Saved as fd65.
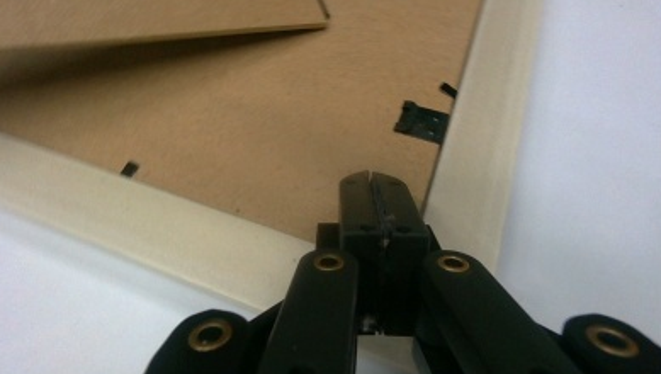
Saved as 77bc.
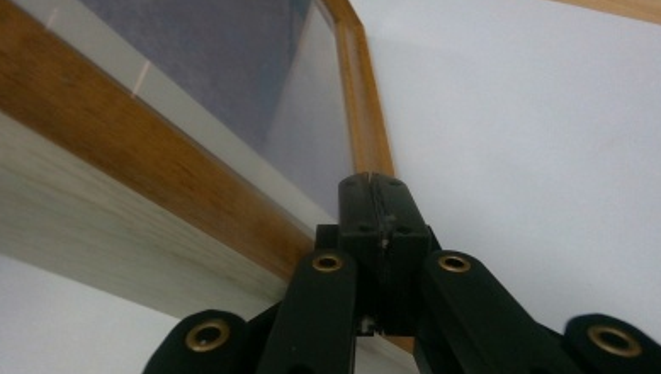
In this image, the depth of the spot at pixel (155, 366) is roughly 5.2 centimetres.
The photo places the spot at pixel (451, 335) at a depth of 6.0 centimetres.
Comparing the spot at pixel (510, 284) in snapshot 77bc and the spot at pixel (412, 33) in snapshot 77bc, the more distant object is the spot at pixel (412, 33) in snapshot 77bc.
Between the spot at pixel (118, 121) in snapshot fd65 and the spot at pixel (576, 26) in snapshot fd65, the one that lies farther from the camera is the spot at pixel (576, 26) in snapshot fd65.
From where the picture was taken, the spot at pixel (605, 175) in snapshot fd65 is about 13.8 centimetres away.
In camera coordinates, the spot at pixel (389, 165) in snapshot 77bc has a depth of 19.4 centimetres.
